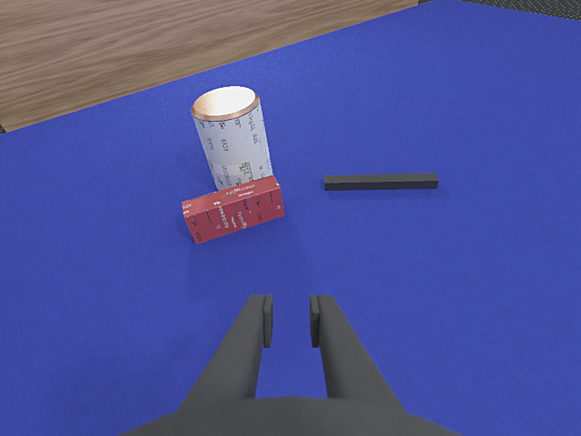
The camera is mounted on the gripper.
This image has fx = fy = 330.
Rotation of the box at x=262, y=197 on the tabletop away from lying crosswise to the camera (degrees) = 20°
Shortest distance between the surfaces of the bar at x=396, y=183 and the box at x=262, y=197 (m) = 0.06 m
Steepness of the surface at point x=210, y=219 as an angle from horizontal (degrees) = 90°
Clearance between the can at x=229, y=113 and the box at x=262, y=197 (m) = 0.02 m
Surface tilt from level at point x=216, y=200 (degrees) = 0°
